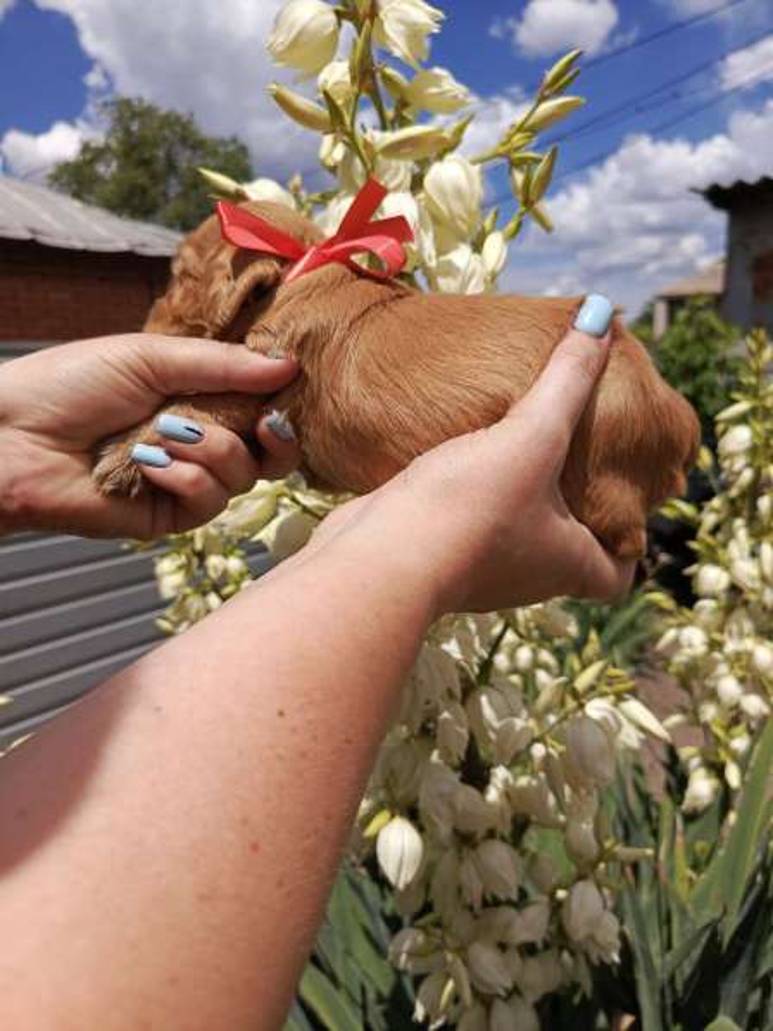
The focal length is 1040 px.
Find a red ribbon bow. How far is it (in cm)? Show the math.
Position in the image: (328, 249)
Edges: (223, 234), (411, 239)
Apparent size = sqrt((411 - 223)^2 + (239 - 234)^2) = 188 px
Real size ≈ 7.5 cm
Depth = focal length * real size / apparent size = 1040 * 7.5 / 188 = 41.5 cm
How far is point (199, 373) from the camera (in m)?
0.433
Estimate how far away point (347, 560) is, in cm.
30.1
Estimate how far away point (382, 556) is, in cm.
30.4
